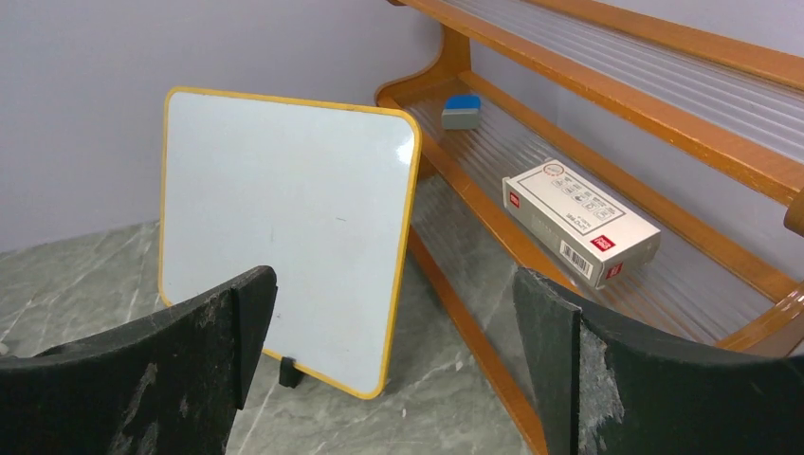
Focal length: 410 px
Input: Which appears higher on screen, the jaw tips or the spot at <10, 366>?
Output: the jaw tips
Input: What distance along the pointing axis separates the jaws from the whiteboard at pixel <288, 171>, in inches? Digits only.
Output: 9.0
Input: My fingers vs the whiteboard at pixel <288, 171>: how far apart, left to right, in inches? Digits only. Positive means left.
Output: 4.6
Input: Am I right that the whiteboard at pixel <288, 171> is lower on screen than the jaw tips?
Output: no
